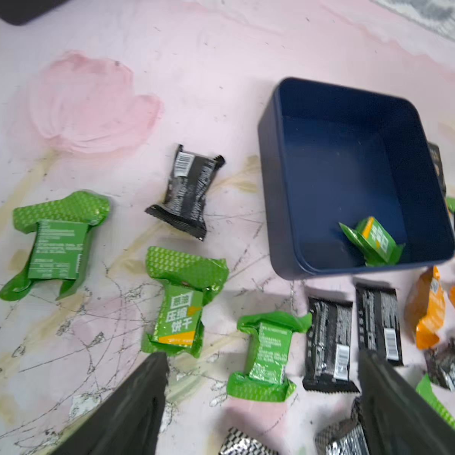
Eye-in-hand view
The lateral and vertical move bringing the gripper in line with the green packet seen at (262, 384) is 0.1 centimetres to the left and 11.8 centimetres down.
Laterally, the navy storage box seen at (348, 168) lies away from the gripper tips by 10.7 centimetres to the right.
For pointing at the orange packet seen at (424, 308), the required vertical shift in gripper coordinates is down.
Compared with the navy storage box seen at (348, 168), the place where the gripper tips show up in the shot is lower.
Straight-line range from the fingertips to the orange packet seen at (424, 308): 24.0 centimetres.
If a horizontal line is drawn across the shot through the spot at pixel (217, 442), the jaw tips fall above it.
